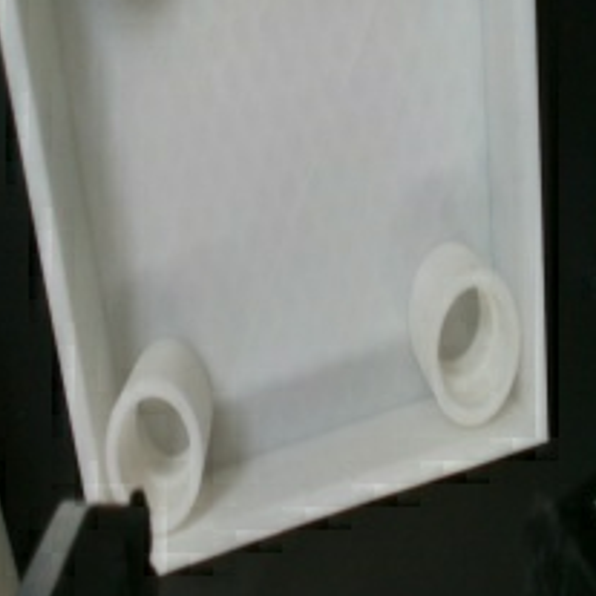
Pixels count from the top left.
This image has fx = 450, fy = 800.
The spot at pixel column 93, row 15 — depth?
That's 16 centimeters.

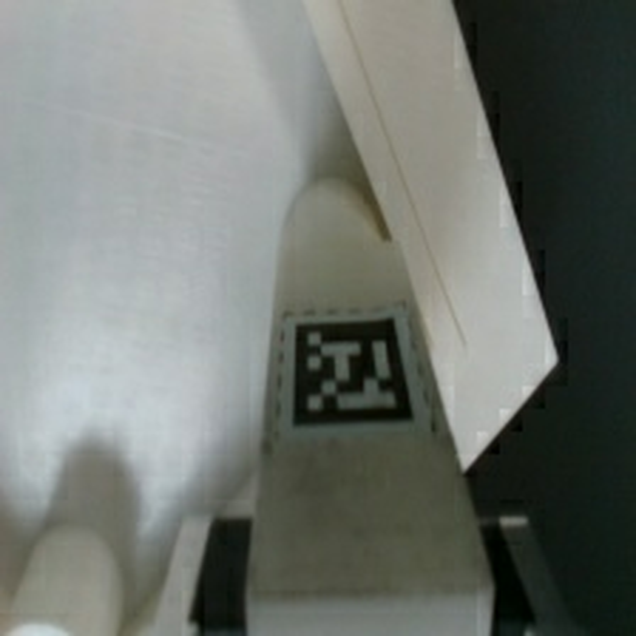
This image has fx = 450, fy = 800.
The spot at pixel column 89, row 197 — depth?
That's 13 centimeters.

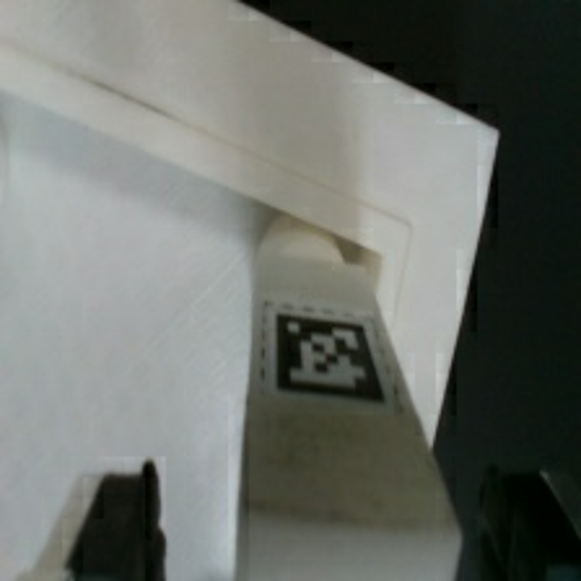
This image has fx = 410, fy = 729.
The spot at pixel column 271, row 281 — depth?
That's 10 centimeters.

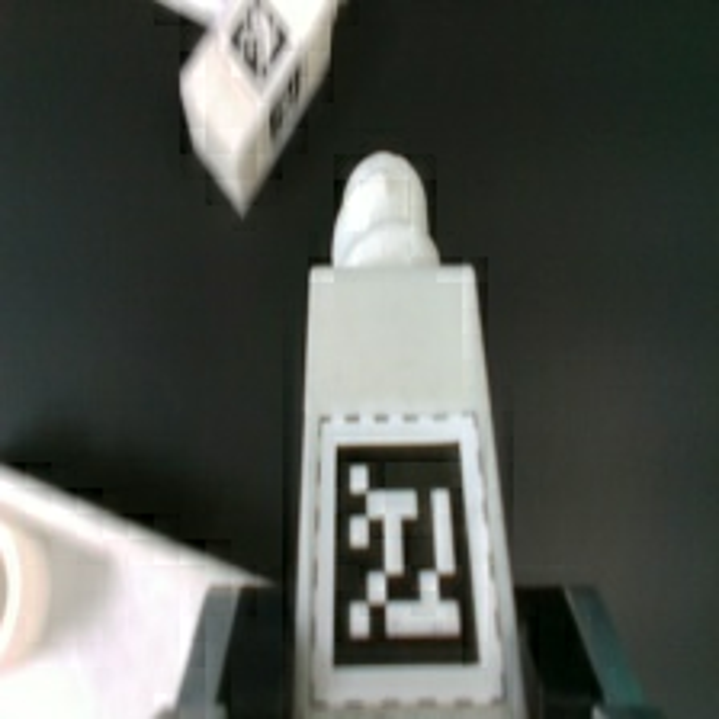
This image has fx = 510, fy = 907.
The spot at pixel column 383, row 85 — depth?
That's 25 centimeters.

